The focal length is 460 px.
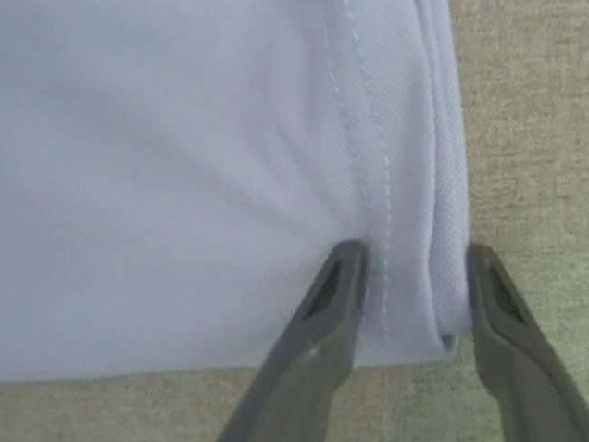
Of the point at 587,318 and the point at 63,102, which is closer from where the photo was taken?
the point at 587,318

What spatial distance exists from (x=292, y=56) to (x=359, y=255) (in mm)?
46

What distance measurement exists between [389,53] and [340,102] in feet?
0.049

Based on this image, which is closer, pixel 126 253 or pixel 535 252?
pixel 535 252

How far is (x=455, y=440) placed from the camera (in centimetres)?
9.4

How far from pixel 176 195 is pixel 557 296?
3.43 inches

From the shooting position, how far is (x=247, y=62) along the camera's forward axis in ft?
0.349

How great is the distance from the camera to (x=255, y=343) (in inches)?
4.36

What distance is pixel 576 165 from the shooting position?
8.3 cm

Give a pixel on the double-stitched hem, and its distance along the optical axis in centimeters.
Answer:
[407,158], 9.6 centimeters

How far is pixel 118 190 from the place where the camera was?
0.116m

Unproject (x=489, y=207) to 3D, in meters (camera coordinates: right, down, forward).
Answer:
(0.040, -0.003, 0.089)

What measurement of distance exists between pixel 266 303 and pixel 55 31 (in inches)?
3.11

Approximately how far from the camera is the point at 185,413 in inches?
4.30

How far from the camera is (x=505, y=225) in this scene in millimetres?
88

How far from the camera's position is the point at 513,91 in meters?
0.086

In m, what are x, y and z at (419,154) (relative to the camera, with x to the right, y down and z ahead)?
(0.026, -0.014, 0.095)

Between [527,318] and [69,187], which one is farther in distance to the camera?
[69,187]
